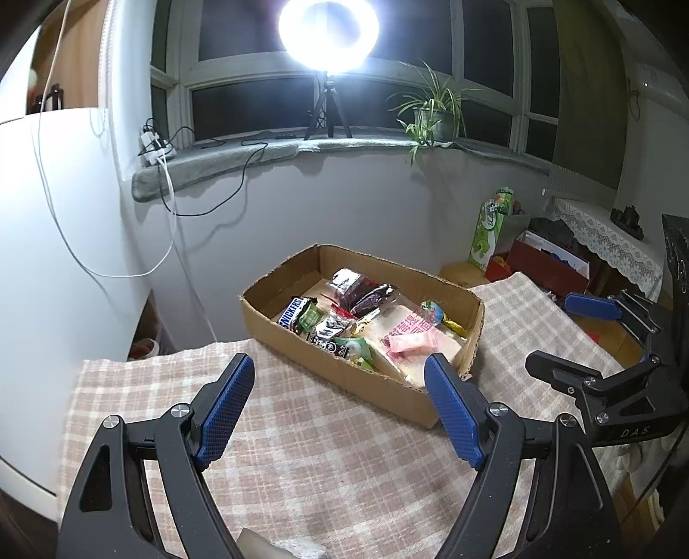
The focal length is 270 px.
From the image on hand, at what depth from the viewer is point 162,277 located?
24.43 inches

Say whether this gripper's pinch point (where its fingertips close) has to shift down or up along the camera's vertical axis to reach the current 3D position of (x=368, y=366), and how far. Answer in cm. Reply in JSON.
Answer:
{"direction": "down", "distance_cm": 4.6}

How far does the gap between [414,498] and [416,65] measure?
179.3 cm

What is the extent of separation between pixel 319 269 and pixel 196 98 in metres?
1.239

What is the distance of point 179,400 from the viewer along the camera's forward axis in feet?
0.784

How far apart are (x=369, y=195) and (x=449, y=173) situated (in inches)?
11.25

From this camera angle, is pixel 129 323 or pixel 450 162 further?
pixel 450 162

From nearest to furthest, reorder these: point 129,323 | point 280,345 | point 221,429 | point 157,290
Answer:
point 221,429 < point 280,345 < point 129,323 < point 157,290

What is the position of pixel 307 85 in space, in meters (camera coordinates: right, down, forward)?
(-0.166, -1.040, 1.078)

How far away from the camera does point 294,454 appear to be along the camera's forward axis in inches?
8.14

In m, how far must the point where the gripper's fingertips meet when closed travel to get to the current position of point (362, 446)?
0.146

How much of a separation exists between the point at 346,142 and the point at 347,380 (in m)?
0.569

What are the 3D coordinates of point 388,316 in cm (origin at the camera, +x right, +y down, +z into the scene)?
(5.4, 3.5, 29.4)

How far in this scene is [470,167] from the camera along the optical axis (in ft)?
2.414

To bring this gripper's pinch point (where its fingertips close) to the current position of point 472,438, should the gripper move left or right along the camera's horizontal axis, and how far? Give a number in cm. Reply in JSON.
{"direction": "right", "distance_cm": 4.2}

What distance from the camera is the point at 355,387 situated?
0.804 ft

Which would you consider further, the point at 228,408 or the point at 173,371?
the point at 173,371

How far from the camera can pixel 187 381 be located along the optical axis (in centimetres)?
26.1

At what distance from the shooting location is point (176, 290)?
0.656 m

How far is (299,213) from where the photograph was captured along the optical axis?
664 mm

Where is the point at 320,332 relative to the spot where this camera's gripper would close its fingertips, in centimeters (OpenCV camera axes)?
(-2.1, 1.7, 16.3)

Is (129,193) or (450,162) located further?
(450,162)

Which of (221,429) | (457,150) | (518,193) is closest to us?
(221,429)

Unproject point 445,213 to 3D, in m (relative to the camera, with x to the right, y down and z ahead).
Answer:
(0.355, -0.241, 0.815)

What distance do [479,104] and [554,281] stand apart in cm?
146.1

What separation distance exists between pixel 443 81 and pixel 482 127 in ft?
1.581

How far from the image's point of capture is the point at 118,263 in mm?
445
